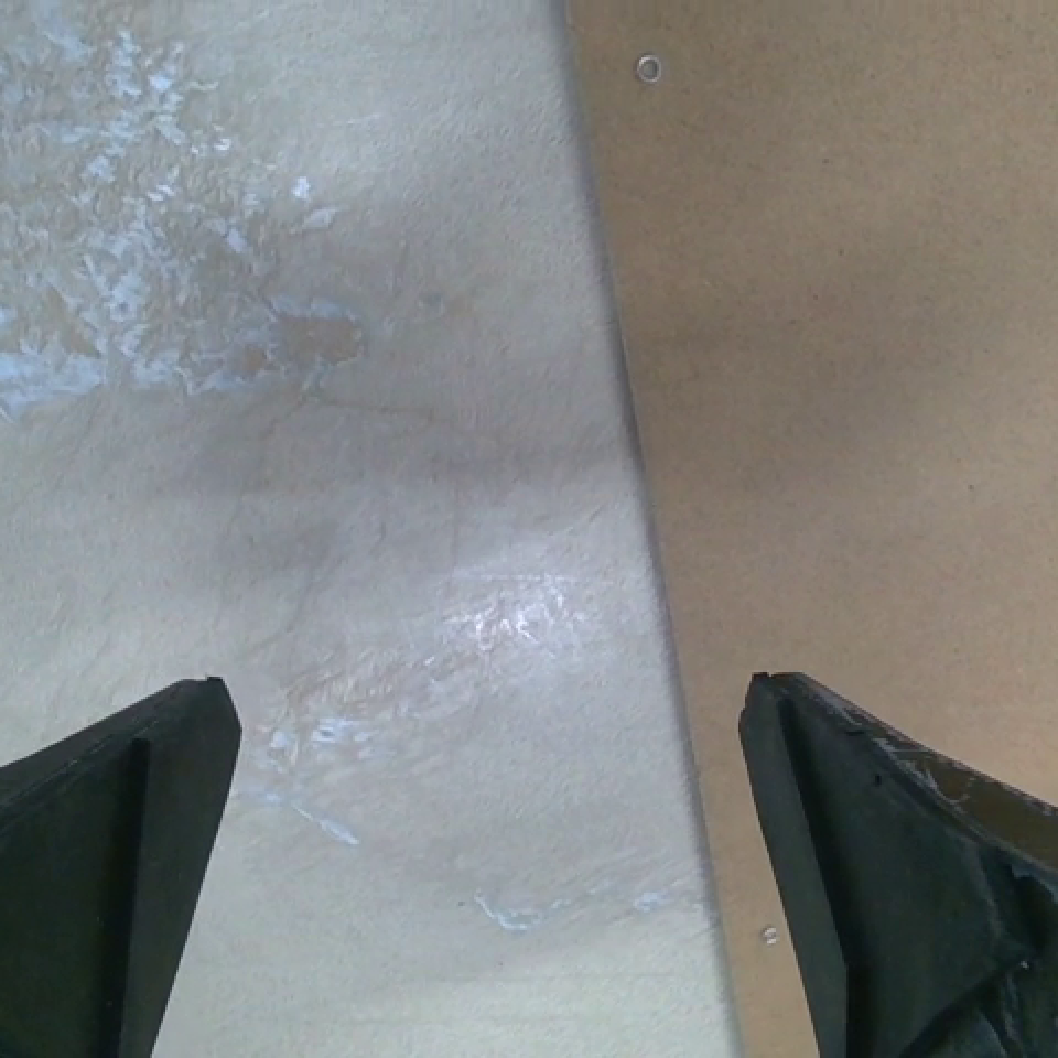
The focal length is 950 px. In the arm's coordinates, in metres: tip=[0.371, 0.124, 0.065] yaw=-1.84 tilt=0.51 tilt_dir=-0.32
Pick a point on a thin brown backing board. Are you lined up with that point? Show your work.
Thin brown backing board: at (1039, 258)
Spot straight below the gripper: (497, 580)
Error right in the picture ≈ 0.103 m
Error up in the picture ≈ 0.065 m
Picture right, in the arm's axes = (cos(yaw), sin(yaw)) = (cos(-1.84), sin(-1.84)) = (-0.266, -0.964)
Picture up, in the arm's axes = (-sin(yaw), cos(yaw)) = (0.964, -0.266)
Move = error right × picture right + error up × picture up = 0.103 × (-0.266, -0.964) + 0.065 × (0.964, -0.266) = (0.035, -0.117) m
New position = tip + move = (0.371, 0.124) + (0.035, -0.117) = (0.406, 0.007) m
Length of the move = √(0.035² + (-0.117)²) = 0.122 m
Lined up (within 0.02 m)? 0.122 ≥ 0.02, so no
